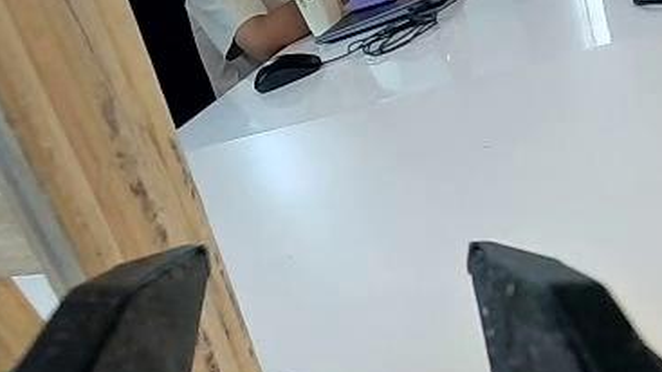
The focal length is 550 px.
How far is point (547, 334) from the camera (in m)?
0.070
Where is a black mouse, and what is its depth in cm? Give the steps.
Location: (285, 69)
Edges: (255, 82), (314, 56)
Size in pixels = sqrt((314 - 255)**2 + (82 - 56)**2) = 64 px
True size ~ 9.5 cm
Distance = focal length * true size / size in pixels = 550 * 9.5 / 64 = 81.6 cm
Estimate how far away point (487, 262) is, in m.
0.093
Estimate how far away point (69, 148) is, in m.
0.106
